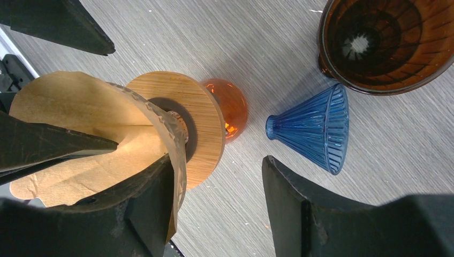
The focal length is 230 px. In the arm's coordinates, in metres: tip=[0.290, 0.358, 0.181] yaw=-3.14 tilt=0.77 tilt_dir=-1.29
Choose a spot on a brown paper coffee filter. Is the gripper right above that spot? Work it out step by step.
Brown paper coffee filter: pixel (68, 100)
Spot straight below the gripper: (253, 128)
Error right in the image ≈ -0.073 m
Error up in the image ≈ 0.037 m
Image right, in the arm's axes = (cos(yaw), sin(yaw)) = (cos(-3.14), sin(-3.14)) = (-1.000, -0.002)
Image up, in the arm's axes = (-sin(yaw), cos(yaw)) = (0.002, -1.000)
Move = error right * image right + error up * image up = -0.073 * (-1.000, -0.002) + 0.037 * (0.002, -1.000) = (0.073, -0.037) m
Target = tip + move = (0.290, 0.358) + (0.073, -0.037) = (0.363, 0.321) m
Length of the move = sqrt(0.073^2 + (-0.037)^2) = 0.082 m
Lined up (within 0.02 m)? 0.082 >= 0.02, so no
